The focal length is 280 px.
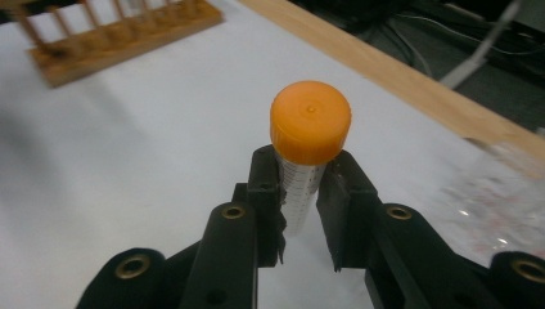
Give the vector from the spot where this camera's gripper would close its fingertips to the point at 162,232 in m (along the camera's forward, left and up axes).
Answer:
(0.113, 0.097, -0.057)

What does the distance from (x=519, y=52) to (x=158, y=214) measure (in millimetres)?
1941

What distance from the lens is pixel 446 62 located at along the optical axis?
143.2 cm

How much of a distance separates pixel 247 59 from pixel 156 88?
119 millimetres

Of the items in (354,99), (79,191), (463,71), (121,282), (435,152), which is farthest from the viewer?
(463,71)

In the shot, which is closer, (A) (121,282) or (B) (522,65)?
(A) (121,282)

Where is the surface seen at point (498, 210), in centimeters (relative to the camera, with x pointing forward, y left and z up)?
(24.5, -20.0, -5.0)

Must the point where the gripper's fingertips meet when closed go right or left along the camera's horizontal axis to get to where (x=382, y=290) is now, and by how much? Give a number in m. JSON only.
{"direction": "right", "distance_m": 0.018}

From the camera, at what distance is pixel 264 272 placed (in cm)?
21.0

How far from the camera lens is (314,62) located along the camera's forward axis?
1.200 feet

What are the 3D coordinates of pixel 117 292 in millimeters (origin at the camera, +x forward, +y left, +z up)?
(52, 29, -26)

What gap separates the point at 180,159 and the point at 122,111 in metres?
0.096

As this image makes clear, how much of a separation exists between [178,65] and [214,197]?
19.7 cm

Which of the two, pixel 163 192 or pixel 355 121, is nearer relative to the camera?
pixel 163 192

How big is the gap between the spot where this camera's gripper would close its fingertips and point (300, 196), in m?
0.023

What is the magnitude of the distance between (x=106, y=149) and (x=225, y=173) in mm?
121

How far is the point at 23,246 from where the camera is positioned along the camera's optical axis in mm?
214

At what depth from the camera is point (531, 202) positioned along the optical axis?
0.830ft

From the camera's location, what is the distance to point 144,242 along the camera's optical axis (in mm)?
220

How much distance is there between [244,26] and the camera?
41.1cm

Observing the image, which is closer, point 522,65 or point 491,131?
point 491,131

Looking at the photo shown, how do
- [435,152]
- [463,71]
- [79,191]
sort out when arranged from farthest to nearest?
[463,71]
[435,152]
[79,191]

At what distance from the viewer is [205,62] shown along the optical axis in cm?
35.7

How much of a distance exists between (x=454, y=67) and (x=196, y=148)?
5.140 ft

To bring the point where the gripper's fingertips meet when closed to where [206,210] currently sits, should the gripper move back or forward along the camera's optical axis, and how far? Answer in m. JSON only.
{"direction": "forward", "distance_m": 0.126}

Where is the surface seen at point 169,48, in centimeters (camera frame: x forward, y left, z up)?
(37.2, 13.8, 14.1)

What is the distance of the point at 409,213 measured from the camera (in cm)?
7.1
